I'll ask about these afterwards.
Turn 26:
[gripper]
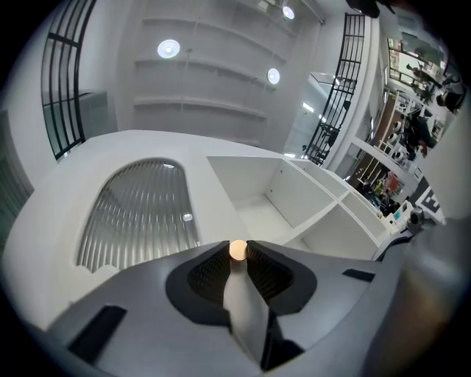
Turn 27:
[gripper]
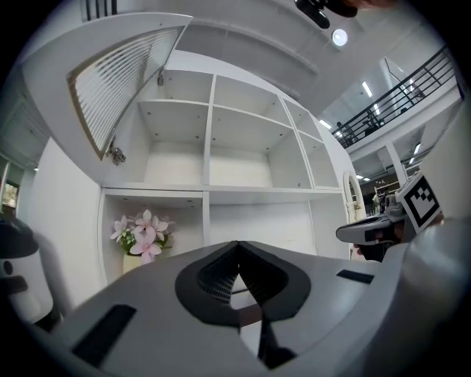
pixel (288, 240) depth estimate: 555mm
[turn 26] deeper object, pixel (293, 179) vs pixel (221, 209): pixel (293, 179)
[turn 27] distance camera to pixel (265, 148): 622mm
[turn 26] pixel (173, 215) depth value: 155mm
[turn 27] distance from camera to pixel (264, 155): 672mm
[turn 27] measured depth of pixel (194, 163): 513mm
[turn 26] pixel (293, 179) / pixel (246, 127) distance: 3956mm
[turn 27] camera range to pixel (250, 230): 507mm
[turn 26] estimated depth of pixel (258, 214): 514mm
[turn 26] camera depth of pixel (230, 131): 3671mm
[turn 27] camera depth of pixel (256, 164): 636mm
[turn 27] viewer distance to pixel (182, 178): 476mm
